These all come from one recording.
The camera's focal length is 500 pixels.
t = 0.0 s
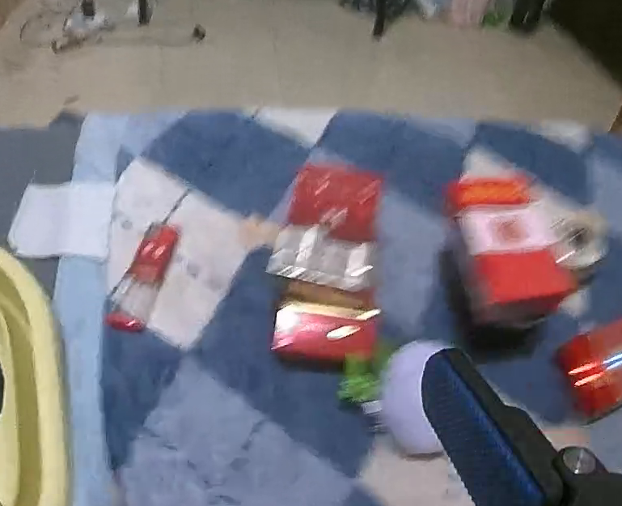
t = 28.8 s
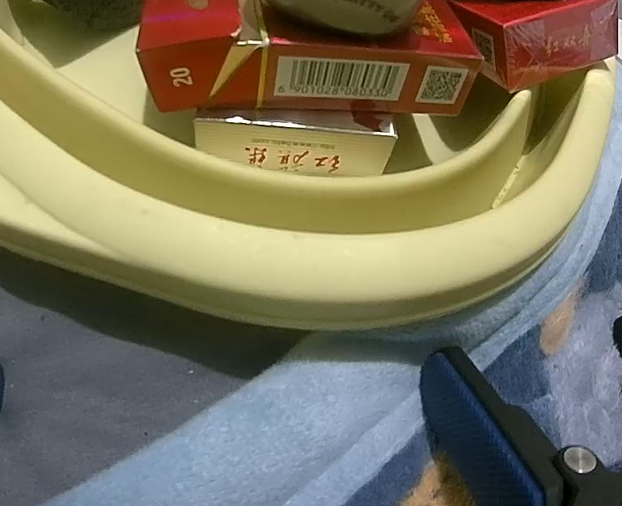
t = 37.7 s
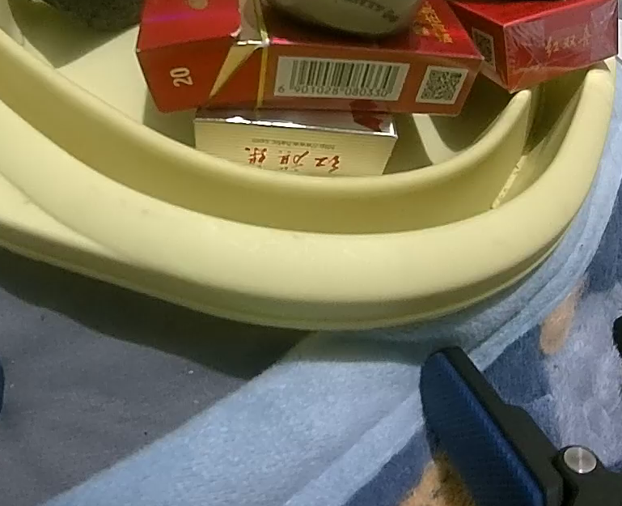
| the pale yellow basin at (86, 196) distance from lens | 8.7 centimeters |
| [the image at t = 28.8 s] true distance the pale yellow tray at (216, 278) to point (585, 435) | 10.8 centimeters |
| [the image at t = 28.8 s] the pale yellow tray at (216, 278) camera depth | 8.6 centimeters |
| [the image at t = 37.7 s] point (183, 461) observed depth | 8.6 centimeters |
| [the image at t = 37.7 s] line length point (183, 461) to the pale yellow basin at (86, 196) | 5.4 centimeters |
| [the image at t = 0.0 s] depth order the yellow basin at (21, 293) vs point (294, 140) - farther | point (294, 140) |
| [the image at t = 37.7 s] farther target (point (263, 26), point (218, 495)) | point (263, 26) |
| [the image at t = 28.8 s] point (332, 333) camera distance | 11.0 centimeters |
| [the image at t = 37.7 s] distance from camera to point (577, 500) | 6.6 centimeters |
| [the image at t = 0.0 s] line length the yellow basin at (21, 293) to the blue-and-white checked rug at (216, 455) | 14.5 centimeters |
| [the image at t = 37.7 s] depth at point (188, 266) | 8.5 centimeters |
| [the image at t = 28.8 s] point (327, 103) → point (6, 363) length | 10.4 centimeters |
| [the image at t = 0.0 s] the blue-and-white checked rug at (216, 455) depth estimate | 25.0 centimeters |
